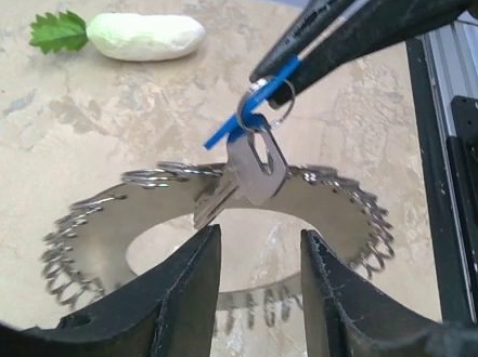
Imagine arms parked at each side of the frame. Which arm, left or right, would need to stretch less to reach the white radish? Left.
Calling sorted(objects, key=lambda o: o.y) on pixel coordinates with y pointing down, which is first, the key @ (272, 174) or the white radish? The white radish.
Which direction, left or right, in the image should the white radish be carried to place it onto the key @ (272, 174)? Right.
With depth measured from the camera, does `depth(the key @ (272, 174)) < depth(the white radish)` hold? Yes.
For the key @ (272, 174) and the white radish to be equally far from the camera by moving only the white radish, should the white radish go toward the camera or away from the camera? Toward the camera.
